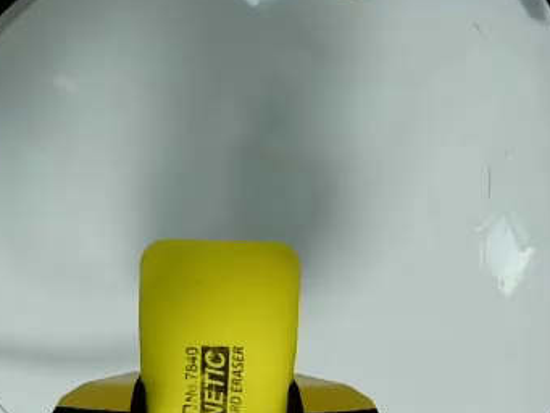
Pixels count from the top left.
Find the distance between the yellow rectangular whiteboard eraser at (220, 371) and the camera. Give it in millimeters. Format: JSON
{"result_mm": 84}
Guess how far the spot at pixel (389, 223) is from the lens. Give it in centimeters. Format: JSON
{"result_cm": 18.4}
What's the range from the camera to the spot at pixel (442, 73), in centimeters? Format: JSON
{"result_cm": 20.0}
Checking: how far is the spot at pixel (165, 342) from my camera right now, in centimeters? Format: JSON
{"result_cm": 8.3}
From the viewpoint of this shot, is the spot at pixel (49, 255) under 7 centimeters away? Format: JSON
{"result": false}
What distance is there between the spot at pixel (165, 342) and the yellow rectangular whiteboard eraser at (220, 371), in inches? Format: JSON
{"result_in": 0.7}
